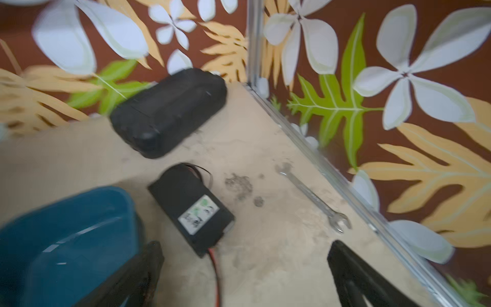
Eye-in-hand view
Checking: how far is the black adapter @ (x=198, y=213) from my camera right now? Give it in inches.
10.0 in
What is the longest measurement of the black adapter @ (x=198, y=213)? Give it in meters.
0.141 m
